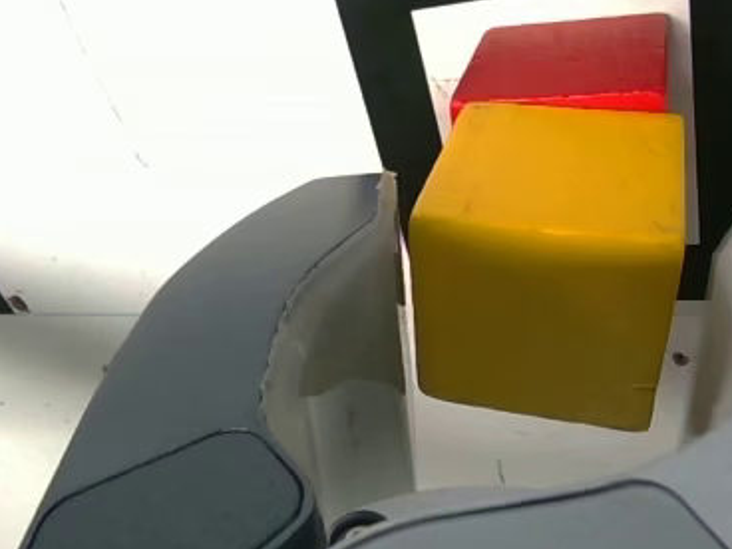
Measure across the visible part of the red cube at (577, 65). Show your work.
True size: about 4.0 cm
Edge pixels: (464, 70), (669, 62)
Apparent size = sqrt((669 - 464)^2 + (70 - 62)^2) = 205 px
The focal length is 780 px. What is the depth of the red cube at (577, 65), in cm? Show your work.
Depth = focal length * true size / apparent size = 780 * 4.0 / 205 = 15.2 cm
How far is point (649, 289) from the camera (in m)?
0.11
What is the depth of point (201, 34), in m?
0.20
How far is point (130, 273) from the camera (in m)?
0.27
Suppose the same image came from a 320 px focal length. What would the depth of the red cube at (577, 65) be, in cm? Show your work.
Depth = focal length * true size / apparent size = 320 * 4.0 / 205 = 6.2 cm
